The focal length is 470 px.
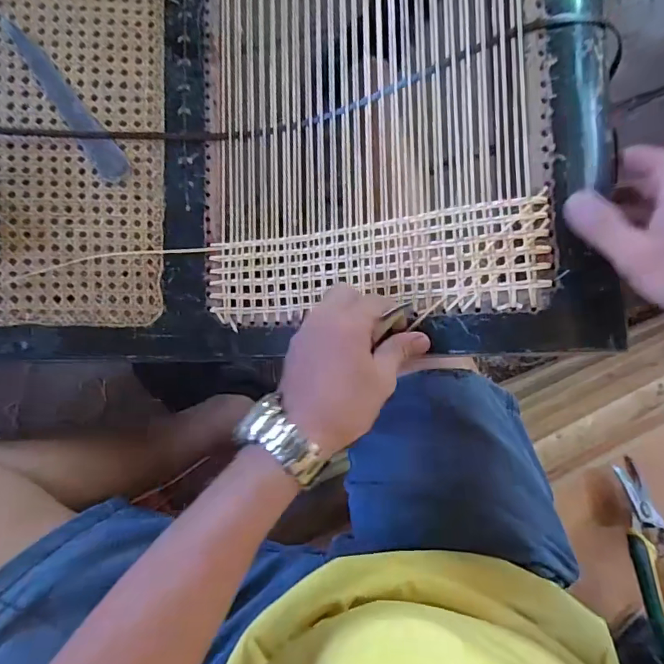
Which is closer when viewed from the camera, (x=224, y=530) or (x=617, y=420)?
(x=224, y=530)

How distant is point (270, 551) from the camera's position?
43.8 cm

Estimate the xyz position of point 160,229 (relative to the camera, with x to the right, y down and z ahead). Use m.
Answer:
(-0.168, -0.100, 0.454)

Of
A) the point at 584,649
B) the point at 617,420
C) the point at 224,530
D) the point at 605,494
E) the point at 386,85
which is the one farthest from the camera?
the point at 617,420

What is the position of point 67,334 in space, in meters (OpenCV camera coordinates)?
(-0.250, 0.002, 0.435)

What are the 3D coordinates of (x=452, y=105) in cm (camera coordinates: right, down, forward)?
(9.7, -18.3, 38.3)

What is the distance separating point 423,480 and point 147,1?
21.52 inches

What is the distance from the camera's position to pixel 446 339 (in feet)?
1.220

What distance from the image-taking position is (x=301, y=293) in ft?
1.455

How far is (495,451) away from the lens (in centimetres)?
45.9

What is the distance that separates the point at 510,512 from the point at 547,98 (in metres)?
0.348

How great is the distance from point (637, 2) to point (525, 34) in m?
0.856

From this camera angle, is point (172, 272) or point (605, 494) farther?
point (605, 494)

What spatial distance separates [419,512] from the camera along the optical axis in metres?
0.438

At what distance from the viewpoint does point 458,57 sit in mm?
381

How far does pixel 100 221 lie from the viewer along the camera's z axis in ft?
1.458

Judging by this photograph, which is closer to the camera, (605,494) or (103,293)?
(103,293)

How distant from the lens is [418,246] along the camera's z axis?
39.1 centimetres

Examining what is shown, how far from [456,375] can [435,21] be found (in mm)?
324

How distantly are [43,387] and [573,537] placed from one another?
2.422 feet

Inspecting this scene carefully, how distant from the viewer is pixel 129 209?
449 millimetres

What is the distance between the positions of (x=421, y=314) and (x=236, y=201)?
219 millimetres

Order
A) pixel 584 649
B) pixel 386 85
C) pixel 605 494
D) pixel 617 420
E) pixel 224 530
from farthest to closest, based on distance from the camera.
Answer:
pixel 617 420
pixel 605 494
pixel 386 85
pixel 584 649
pixel 224 530
